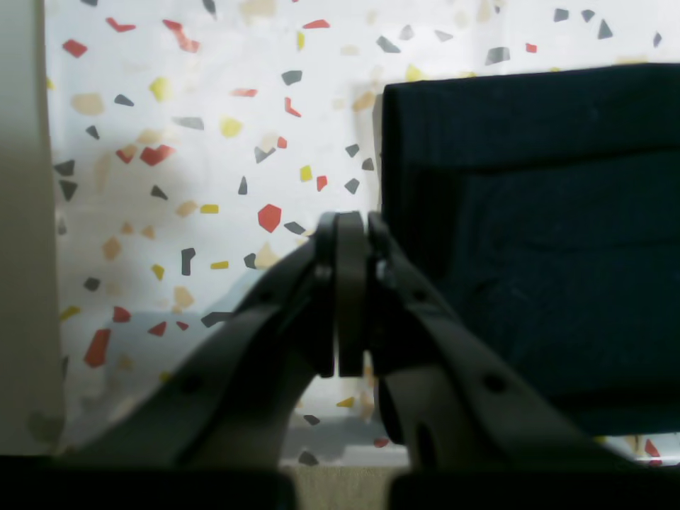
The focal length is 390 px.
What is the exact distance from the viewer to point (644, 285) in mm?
202

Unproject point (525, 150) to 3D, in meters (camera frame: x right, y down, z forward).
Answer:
(0.095, -0.053, 0.194)

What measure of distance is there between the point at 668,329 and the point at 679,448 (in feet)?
0.229

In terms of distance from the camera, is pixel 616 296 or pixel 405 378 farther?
pixel 616 296

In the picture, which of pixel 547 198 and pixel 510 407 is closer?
pixel 510 407

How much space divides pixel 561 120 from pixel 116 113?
0.223 m

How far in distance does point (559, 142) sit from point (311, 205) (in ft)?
0.431

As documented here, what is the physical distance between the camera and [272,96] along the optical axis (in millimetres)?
199

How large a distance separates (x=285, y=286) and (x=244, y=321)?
0.014 m

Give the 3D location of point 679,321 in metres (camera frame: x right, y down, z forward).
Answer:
(0.185, 0.036, 0.203)

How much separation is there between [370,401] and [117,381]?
0.135m

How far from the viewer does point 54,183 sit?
7.58 inches

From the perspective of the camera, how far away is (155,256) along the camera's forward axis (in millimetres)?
202

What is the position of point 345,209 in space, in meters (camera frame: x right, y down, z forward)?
(0.003, -0.024, 0.205)

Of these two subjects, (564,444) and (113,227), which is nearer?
(564,444)

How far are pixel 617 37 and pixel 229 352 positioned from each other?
0.794 feet

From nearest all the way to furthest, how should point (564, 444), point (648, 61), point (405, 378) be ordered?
point (564, 444) < point (405, 378) < point (648, 61)

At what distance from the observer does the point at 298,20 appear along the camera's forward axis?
0.640 feet

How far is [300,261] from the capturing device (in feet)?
0.326

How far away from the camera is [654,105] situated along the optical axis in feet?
0.627

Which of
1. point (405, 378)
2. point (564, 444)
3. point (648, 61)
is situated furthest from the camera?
point (648, 61)

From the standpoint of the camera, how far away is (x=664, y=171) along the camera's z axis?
0.638 ft

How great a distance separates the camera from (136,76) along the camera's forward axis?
0.193 metres
